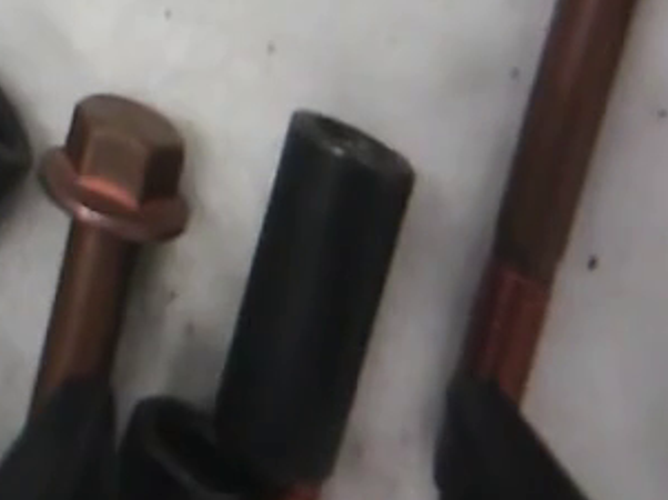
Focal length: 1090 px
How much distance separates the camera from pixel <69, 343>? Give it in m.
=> ~0.136 m
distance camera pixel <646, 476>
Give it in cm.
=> ~15.5 cm
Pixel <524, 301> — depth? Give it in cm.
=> ~13.5 cm
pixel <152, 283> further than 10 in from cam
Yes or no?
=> no
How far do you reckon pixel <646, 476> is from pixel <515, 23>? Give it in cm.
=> ~6.3 cm
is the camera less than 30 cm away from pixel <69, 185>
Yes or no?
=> yes
